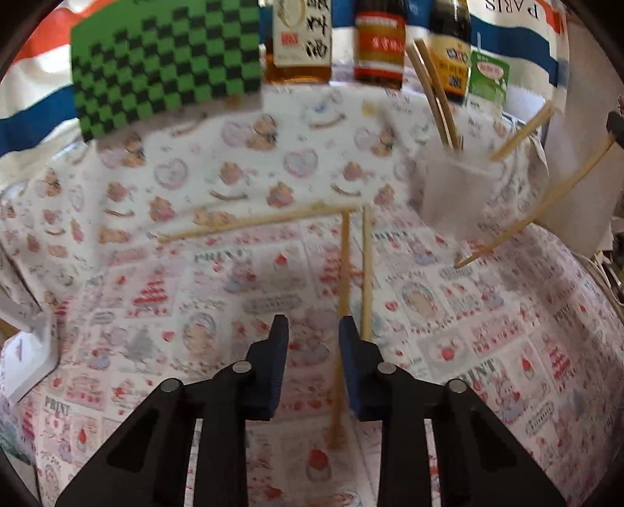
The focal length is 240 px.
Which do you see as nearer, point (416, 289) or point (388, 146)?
point (416, 289)

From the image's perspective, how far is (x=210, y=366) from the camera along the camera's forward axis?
5.47 inches

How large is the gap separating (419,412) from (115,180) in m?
0.290

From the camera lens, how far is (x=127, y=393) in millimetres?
113

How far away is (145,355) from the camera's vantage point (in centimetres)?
13.9

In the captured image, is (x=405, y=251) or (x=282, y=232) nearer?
(x=405, y=251)

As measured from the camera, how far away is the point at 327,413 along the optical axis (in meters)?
0.119

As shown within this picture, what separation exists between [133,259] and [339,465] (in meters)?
0.274

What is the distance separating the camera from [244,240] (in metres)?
0.240

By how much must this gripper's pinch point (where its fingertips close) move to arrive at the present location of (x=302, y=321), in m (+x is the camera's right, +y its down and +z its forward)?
(-0.006, 0.009, 0.038)

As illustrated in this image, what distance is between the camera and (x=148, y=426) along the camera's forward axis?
0.047 metres

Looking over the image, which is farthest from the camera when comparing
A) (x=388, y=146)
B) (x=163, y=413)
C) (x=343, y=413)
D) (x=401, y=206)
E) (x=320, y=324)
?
(x=401, y=206)

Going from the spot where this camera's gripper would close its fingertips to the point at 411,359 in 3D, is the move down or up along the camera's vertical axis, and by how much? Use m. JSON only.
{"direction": "down", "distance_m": 0.032}

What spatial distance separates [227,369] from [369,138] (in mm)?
245

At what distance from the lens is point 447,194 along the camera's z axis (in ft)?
0.716

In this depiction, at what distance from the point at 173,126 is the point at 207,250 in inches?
5.05

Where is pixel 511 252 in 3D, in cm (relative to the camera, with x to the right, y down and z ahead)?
(25.7, -1.0, 22.6)

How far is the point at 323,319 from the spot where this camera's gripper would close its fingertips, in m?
0.042

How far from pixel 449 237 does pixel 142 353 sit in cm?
32.3

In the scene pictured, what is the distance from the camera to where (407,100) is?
20.2 cm

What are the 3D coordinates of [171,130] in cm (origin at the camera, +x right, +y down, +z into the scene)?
(-12.7, -11.8, 16.7)

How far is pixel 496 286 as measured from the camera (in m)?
0.187

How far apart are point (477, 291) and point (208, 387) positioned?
225 mm

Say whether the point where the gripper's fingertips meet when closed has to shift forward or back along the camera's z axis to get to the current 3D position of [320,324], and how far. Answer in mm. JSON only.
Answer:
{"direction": "forward", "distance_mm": 36}

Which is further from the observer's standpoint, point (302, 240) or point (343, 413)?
point (302, 240)

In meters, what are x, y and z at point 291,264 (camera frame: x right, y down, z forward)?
(-0.017, 0.003, 0.214)

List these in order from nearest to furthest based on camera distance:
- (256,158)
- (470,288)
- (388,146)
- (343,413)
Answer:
(343,413) → (470,288) → (256,158) → (388,146)
